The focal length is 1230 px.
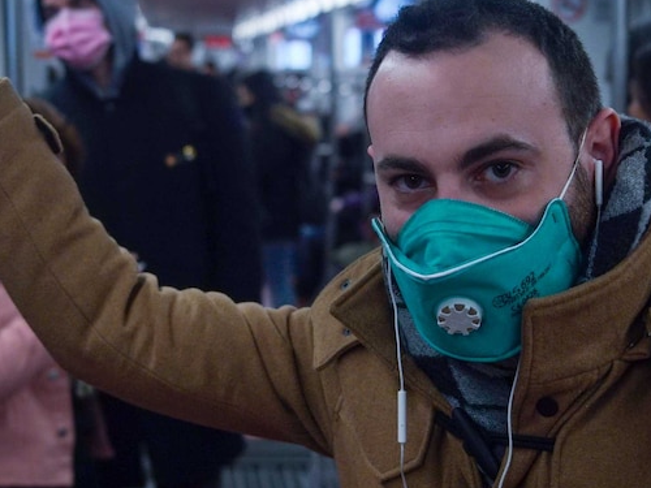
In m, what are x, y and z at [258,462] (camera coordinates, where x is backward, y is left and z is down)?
(-6.07, 0.33, 1.08)

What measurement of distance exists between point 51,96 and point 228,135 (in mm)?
493

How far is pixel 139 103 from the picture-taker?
132 inches

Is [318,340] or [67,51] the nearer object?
[318,340]

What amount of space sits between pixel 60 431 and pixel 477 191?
5.24ft

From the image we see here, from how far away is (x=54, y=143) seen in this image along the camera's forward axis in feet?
5.40

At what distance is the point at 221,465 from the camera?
3.20 meters

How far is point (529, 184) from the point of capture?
4.63 feet

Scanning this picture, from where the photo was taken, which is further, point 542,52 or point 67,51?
point 67,51

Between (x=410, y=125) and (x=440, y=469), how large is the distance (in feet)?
1.36

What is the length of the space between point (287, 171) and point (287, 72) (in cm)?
501

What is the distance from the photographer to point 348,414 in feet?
5.21

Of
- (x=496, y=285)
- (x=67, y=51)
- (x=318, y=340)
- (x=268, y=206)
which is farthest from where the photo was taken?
(x=268, y=206)

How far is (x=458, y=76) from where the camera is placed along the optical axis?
1.41 meters

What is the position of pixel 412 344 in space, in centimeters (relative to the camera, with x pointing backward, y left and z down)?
(-151, -11, 12)

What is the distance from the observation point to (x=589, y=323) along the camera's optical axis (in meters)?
1.38

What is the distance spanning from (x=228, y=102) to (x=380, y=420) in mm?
2036

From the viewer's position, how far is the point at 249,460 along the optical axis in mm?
6073

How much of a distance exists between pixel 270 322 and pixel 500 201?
45 cm

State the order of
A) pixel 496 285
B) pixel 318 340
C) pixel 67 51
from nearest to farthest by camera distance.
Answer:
pixel 496 285 < pixel 318 340 < pixel 67 51

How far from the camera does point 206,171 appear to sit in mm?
3382

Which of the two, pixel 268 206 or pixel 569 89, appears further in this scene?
pixel 268 206

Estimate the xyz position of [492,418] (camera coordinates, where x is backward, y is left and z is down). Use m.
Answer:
(-1.45, -0.20, 0.21)
